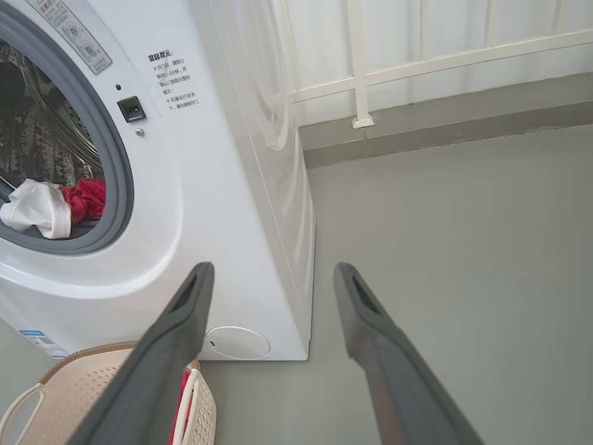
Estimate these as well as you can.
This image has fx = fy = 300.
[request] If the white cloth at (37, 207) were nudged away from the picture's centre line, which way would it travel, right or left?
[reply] Left.
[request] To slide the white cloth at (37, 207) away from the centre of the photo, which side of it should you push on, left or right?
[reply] Right.
